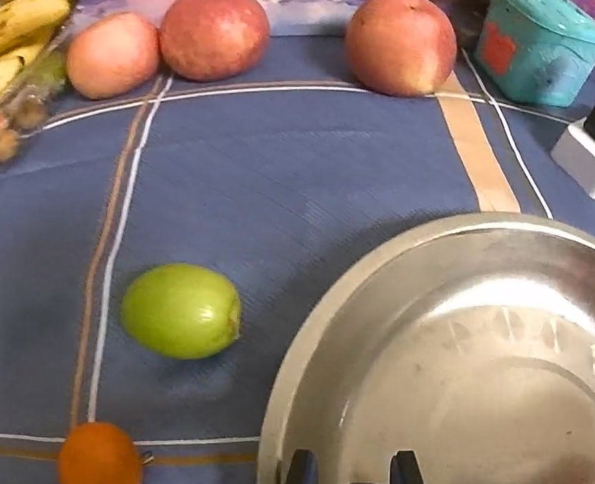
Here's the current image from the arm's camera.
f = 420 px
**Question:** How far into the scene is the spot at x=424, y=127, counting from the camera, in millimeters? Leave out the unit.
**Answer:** 252

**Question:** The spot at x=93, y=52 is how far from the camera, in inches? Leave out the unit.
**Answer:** 9.9

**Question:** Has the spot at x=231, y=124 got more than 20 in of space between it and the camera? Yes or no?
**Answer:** no

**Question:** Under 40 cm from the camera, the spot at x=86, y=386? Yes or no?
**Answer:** yes

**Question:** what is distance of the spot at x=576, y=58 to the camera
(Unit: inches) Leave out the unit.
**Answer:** 9.5

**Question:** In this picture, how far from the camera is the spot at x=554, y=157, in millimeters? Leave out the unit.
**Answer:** 249

